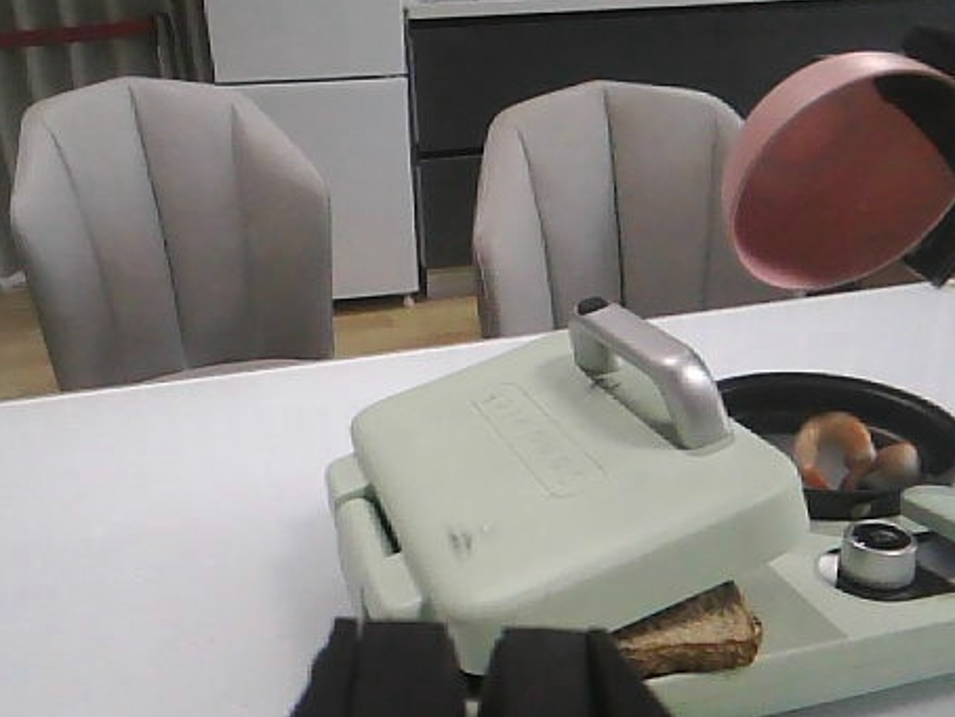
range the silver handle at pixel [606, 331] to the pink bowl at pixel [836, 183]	133 mm
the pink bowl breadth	105 mm
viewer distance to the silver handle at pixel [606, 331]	509 mm
